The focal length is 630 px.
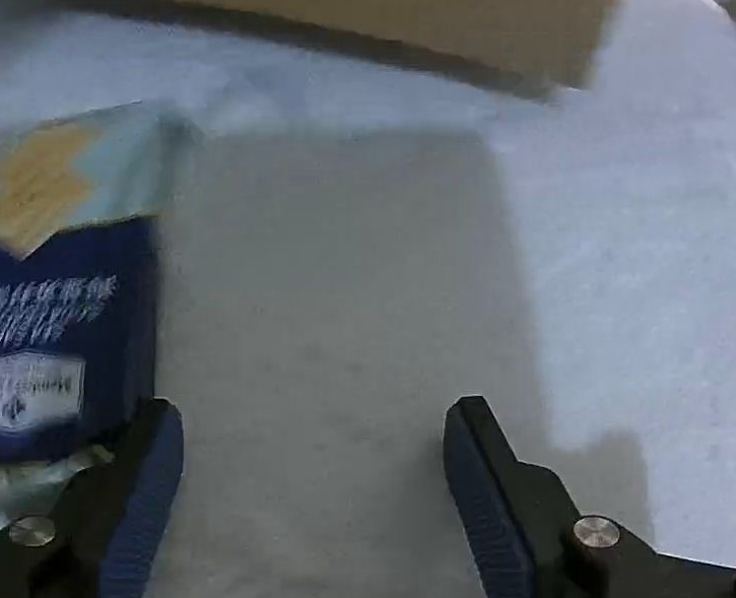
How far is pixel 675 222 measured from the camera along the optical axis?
170 mm

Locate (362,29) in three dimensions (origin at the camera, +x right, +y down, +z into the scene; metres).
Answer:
(-0.001, -0.082, 0.179)

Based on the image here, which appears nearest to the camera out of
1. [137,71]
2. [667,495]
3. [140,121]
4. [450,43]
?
[667,495]

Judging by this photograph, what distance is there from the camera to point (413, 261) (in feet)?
0.53

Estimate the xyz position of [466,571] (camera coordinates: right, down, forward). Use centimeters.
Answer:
(2.0, 5.5, 11.7)

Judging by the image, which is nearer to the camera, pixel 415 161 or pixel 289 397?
pixel 289 397

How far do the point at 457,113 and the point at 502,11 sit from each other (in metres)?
0.04

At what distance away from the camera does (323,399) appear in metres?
0.14

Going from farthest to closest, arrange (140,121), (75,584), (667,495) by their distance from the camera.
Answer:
(140,121) → (667,495) → (75,584)

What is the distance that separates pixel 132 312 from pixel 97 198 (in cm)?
3.5

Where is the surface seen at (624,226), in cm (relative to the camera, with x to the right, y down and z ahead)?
(7.4, -1.9, 16.9)

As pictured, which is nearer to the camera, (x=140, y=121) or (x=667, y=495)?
(x=667, y=495)

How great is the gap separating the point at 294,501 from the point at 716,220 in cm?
14.5

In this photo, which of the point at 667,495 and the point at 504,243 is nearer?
the point at 667,495

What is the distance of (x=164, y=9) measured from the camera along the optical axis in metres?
0.23

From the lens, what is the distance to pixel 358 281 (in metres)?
0.16

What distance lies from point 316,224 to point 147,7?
0.14 m

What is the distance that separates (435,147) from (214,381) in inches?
3.78

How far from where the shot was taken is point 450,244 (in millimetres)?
164

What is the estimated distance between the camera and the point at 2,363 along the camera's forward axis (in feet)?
0.37

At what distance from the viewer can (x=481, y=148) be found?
0.18 meters

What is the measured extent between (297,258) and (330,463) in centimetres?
5.6

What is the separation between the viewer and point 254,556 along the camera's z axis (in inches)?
4.62
